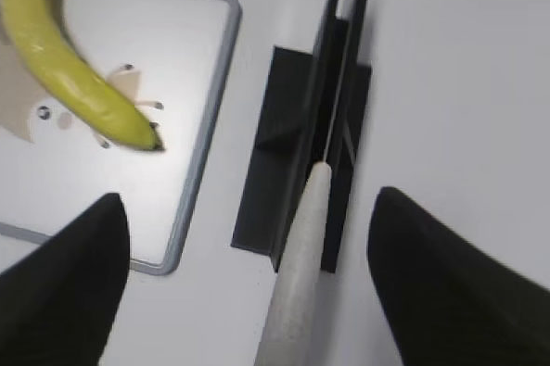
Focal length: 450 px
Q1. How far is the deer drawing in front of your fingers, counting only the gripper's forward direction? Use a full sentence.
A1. Along the gripper's pointing direction, the deer drawing lies ahead of the fingertips by 23.3 cm.

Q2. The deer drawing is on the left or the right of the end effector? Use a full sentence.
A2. In this image, the deer drawing sits on the gripper's left.

